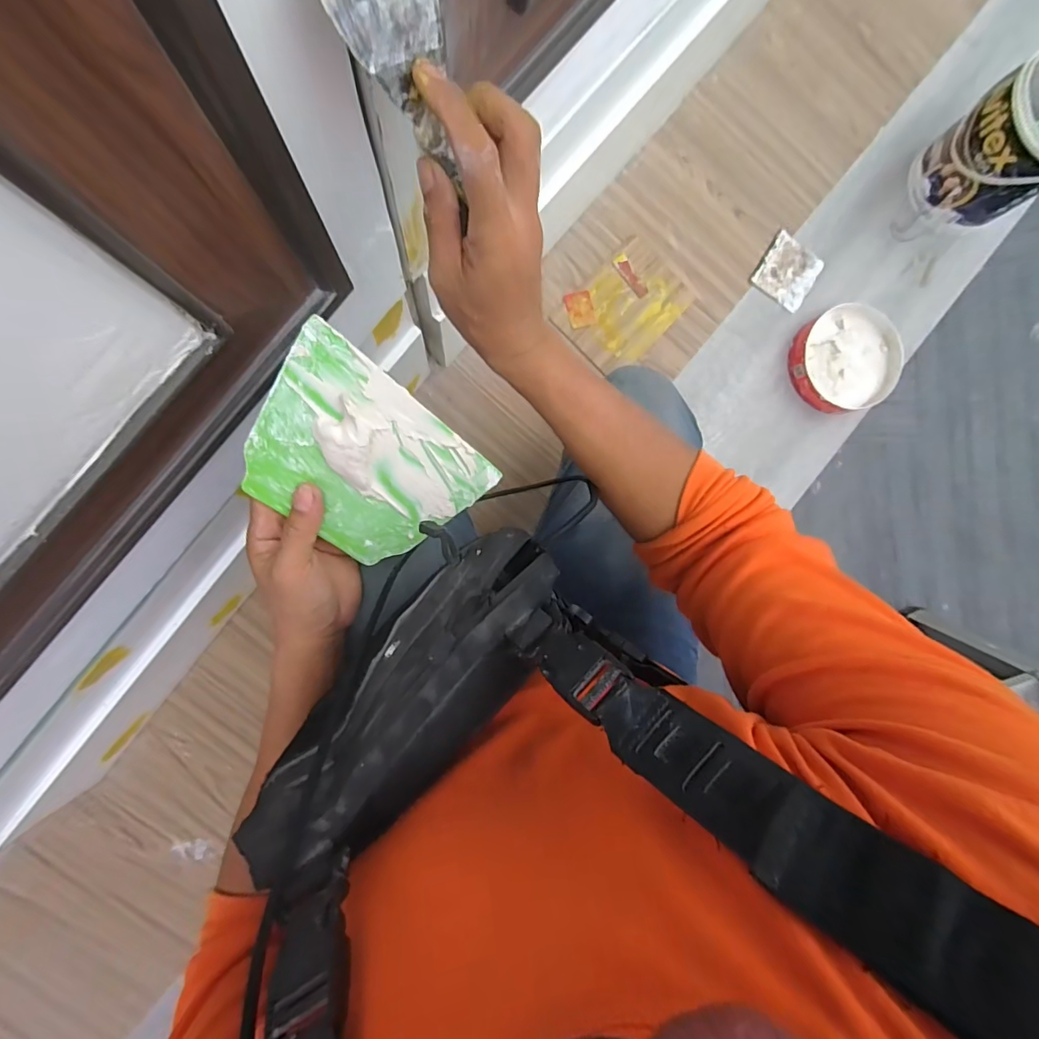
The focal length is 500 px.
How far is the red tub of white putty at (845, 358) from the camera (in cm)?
85.7
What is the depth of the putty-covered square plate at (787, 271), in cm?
87.0
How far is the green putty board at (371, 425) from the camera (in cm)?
36.4
